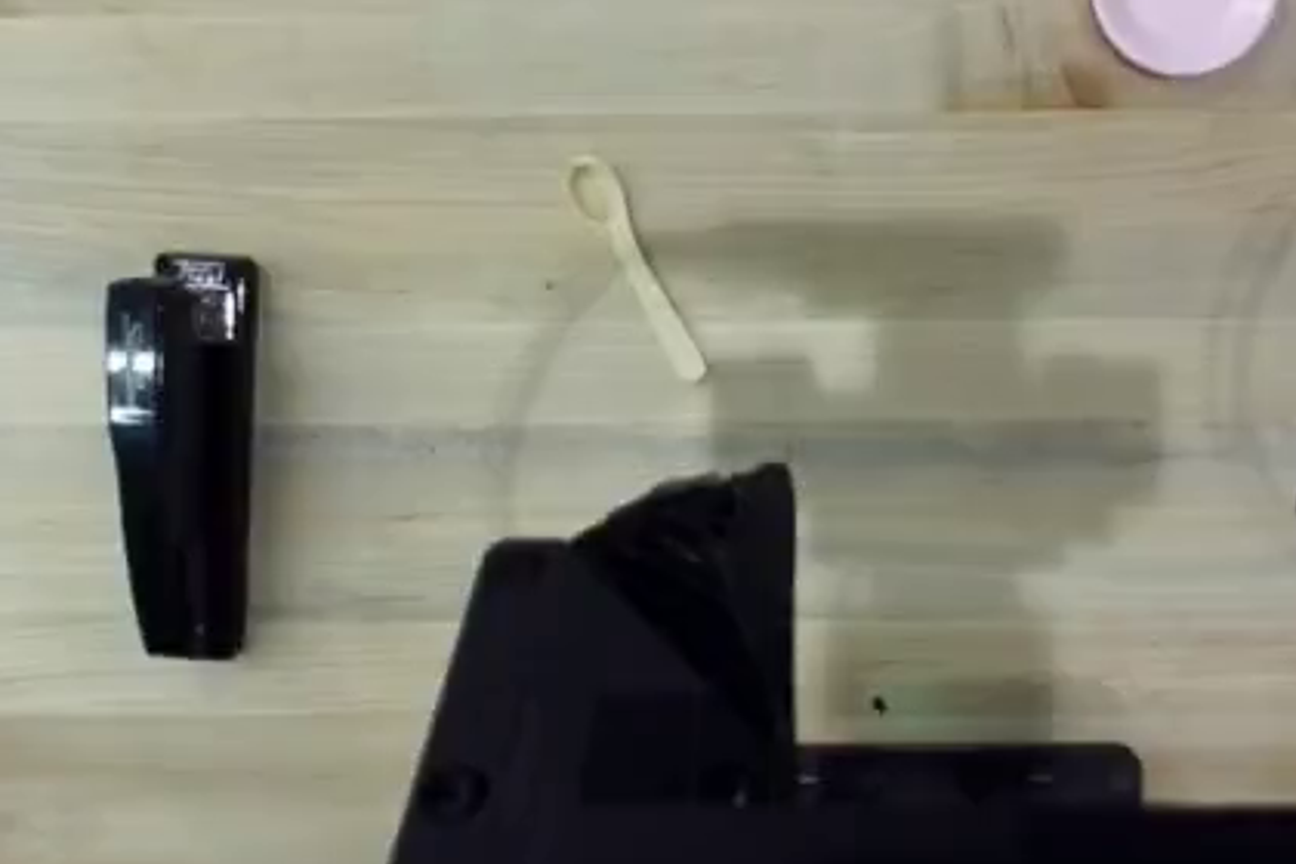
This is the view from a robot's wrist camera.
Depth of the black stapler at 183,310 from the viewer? I'd say 464 mm.
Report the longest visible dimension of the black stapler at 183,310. It comes to about 176 mm.
